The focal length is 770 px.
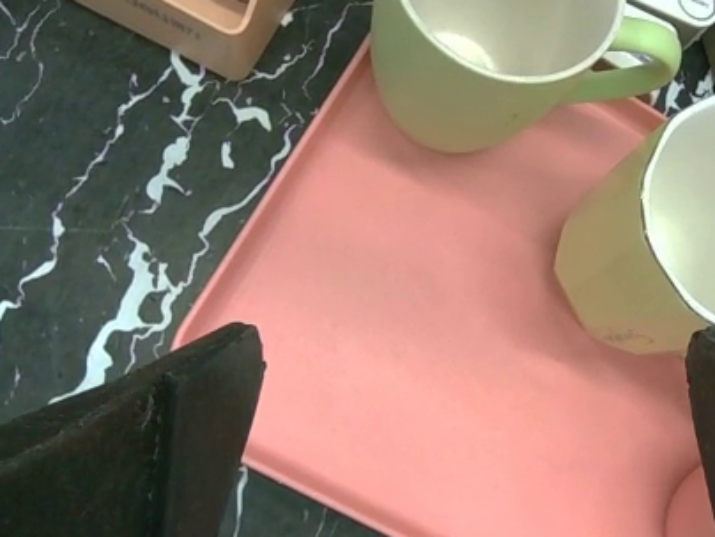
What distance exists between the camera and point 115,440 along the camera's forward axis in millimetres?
102

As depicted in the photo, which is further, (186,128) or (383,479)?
(186,128)

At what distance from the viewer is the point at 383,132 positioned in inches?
13.25

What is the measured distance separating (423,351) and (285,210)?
8.1 cm

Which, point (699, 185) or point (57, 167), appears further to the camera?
point (57, 167)

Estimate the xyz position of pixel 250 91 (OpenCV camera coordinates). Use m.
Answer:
(-0.044, -0.075, 0.338)

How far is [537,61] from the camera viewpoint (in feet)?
1.003

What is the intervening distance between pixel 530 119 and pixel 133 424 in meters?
0.208

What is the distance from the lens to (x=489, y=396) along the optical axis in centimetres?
31.9

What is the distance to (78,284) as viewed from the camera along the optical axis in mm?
316

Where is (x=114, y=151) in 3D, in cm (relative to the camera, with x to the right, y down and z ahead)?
(-9.4, -4.7, 32.7)

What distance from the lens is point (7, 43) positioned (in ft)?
1.088

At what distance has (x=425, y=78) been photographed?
25.9 centimetres

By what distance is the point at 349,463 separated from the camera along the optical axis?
1.012ft

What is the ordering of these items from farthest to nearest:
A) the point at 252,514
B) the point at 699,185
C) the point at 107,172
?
the point at 107,172 → the point at 252,514 → the point at 699,185

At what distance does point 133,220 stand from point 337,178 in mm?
81

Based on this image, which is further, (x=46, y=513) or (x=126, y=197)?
(x=126, y=197)

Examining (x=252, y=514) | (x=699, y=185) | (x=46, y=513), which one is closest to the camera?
(x=46, y=513)

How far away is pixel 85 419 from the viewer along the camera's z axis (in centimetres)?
10.1

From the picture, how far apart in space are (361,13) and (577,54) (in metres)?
0.123

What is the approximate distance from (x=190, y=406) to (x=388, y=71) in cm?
19.0

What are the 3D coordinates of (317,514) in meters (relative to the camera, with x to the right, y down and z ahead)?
(-0.014, 0.095, 0.307)

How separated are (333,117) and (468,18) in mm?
72
